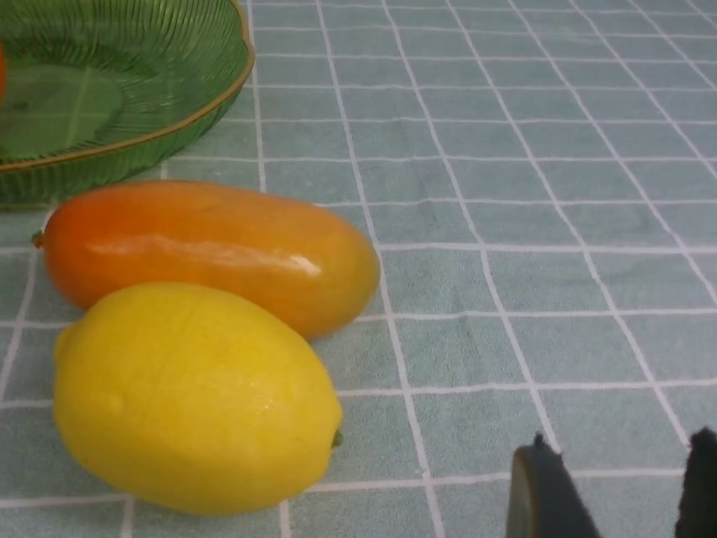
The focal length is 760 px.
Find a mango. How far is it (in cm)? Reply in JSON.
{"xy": [207, 254], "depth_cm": 25.0}
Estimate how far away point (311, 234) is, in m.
0.263
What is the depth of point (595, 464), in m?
0.265
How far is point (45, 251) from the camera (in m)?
0.261
